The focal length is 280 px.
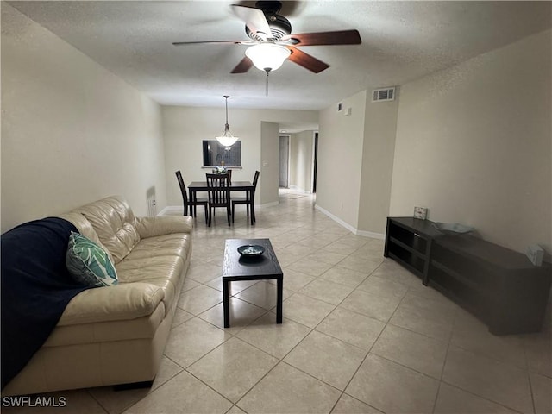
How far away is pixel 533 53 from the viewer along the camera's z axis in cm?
231

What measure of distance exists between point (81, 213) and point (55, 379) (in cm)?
131

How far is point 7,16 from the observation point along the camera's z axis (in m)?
1.85

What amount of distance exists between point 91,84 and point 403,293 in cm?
389

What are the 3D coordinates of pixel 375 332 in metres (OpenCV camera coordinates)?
(0.77, 0.97, 2.16)

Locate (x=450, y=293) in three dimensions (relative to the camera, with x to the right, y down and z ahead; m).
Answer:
(1.64, 0.81, 2.62)

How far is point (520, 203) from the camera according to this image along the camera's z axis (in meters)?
2.41

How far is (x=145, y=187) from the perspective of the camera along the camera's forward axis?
192 inches

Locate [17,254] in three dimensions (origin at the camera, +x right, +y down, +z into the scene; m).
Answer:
(-1.35, 0.25, 1.46)

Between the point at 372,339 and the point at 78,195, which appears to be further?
the point at 78,195

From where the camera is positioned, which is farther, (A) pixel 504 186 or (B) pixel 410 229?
(B) pixel 410 229

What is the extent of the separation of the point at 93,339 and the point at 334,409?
1.34 metres

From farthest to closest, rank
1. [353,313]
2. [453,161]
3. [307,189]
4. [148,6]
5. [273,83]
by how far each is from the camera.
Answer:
[307,189] > [273,83] > [453,161] > [353,313] > [148,6]

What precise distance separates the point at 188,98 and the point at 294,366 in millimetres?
4972

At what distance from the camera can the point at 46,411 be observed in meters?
1.46

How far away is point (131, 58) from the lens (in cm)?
296

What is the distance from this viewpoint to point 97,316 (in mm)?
1453

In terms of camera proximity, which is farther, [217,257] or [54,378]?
[217,257]

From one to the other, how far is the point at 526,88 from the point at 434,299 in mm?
2007

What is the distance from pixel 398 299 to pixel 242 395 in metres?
1.73

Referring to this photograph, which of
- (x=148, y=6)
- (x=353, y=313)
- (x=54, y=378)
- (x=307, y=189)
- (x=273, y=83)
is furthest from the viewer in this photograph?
(x=307, y=189)

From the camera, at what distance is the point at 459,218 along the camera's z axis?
121 inches

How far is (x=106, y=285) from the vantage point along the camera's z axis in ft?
5.61
